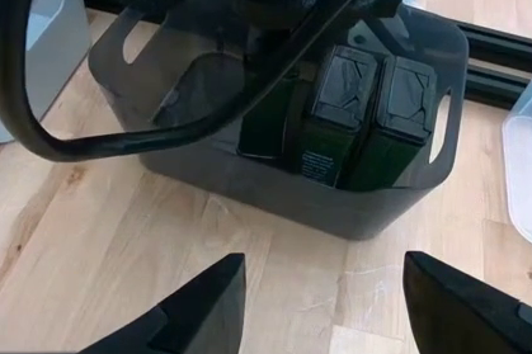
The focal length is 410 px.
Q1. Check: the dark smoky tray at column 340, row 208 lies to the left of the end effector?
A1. No

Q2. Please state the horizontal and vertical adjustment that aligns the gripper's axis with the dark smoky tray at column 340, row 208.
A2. Right by 0.8 in, down by 1.2 in

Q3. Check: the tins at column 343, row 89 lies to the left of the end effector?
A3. No

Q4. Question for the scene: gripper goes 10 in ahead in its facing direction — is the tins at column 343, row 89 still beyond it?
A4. No

